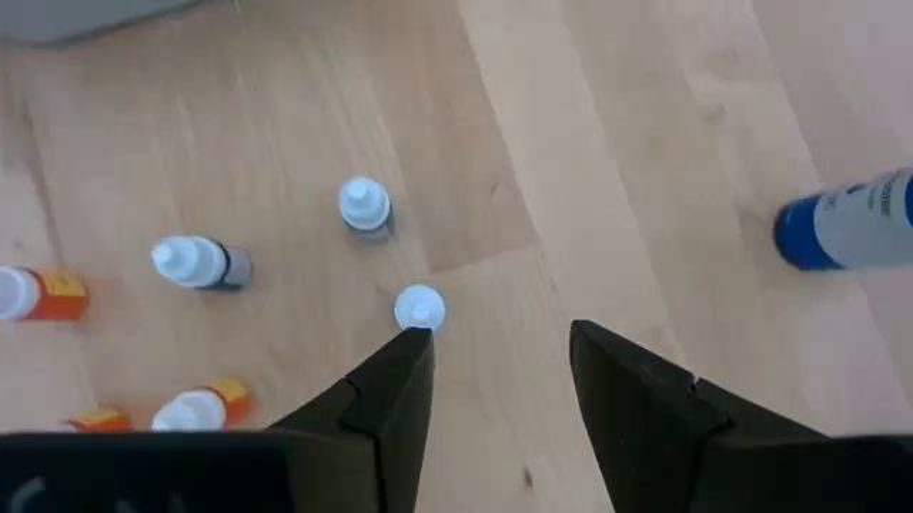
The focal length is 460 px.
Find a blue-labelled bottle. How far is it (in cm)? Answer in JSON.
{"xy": [845, 221], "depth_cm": 17.4}
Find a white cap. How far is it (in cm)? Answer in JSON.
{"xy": [421, 308], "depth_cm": 17.1}
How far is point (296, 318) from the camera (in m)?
0.186
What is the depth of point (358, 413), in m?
0.062
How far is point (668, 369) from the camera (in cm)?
7.7
